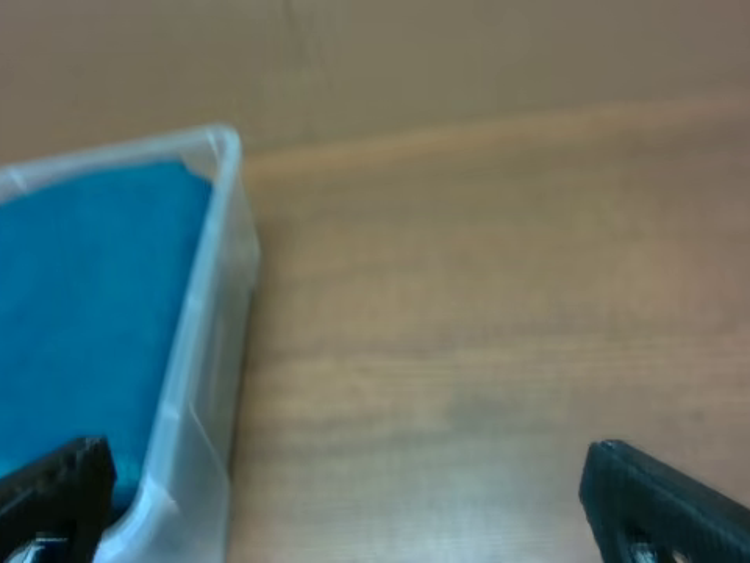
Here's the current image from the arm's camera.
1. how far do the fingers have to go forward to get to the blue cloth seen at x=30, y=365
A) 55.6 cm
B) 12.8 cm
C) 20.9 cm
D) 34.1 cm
C
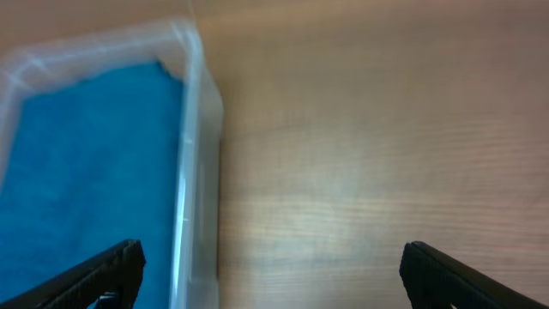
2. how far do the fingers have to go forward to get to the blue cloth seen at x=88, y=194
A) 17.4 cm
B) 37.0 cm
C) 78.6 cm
A
